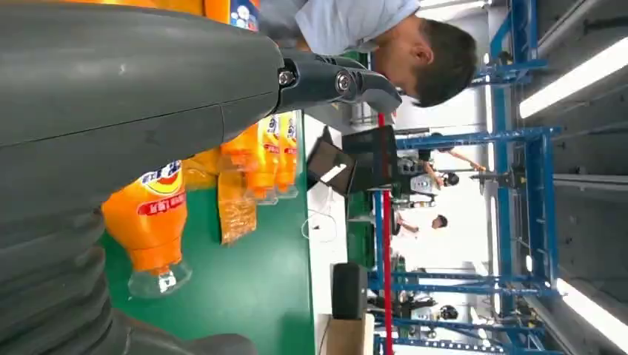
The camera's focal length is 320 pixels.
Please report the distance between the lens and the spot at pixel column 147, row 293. Seen from the camera, the spot at pixel column 147, row 293 lies at a depth of 12 inches.
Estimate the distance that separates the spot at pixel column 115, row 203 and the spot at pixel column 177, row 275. The estimated distance from the spot at pixel column 177, row 275 to the spot at pixel column 115, row 203 is 4 inches.
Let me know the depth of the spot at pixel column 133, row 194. In this image, the depth of the spot at pixel column 133, row 194 is roughly 11 inches.
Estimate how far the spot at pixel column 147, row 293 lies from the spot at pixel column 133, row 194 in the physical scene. In the real scene, the spot at pixel column 133, row 194 and the spot at pixel column 147, row 293 are separated by 4 inches, point to point.
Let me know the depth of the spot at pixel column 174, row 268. Relative to the camera, the spot at pixel column 174, row 268 sits at a depth of 13 inches.
